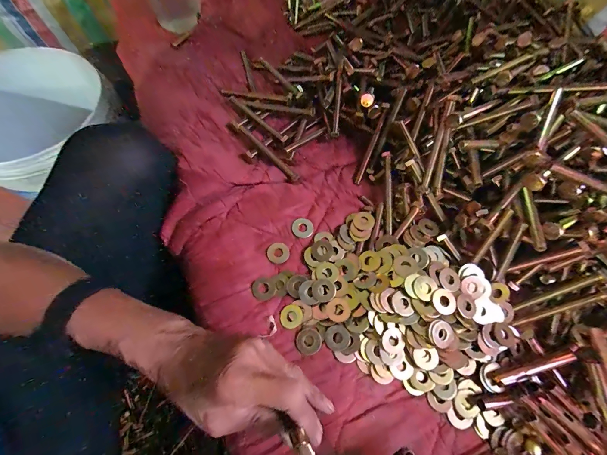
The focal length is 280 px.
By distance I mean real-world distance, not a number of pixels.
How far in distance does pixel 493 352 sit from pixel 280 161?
0.313m

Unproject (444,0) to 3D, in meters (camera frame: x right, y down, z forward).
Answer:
(0.237, -0.383, 0.479)

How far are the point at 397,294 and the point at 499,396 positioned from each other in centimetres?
12.8

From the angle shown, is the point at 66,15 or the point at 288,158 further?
the point at 66,15

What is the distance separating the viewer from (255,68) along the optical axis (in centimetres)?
42.9

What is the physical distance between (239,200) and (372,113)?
0.202m

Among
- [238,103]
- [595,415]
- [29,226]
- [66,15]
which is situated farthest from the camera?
[66,15]

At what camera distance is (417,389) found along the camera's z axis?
27.5 centimetres

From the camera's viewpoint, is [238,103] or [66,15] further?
[66,15]

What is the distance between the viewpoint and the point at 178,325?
0.266m

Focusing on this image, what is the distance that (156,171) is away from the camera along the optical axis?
320 mm

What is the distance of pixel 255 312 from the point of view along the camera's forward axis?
0.298 meters

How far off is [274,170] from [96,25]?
0.808 m

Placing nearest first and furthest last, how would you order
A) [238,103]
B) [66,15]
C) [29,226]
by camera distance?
[29,226] → [238,103] → [66,15]

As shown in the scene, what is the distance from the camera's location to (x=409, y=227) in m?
0.325

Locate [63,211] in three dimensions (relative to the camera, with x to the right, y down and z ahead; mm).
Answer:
(-259, -17, 305)

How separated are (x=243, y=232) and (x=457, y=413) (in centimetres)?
28.4

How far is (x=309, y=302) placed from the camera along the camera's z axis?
0.298 meters

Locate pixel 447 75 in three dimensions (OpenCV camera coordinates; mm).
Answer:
(176, -186, 345)

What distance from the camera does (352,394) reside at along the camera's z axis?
0.897 feet

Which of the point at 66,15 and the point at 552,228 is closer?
the point at 552,228

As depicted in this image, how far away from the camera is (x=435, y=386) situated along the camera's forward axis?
0.901ft

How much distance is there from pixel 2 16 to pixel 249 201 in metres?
0.865
